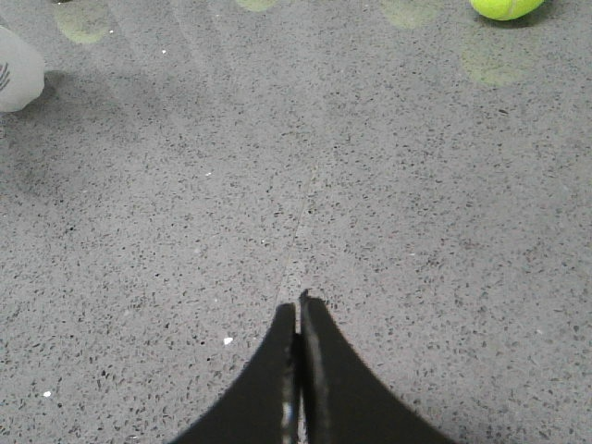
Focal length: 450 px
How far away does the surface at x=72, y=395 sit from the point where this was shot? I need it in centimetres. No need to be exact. 25 centimetres
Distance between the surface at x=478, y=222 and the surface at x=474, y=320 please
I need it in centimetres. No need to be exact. 6 centimetres
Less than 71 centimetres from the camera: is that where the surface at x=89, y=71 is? yes
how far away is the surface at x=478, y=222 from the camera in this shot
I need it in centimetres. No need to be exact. 27 centimetres
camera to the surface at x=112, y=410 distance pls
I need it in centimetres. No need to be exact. 24 centimetres
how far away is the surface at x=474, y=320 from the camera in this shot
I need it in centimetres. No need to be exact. 23 centimetres
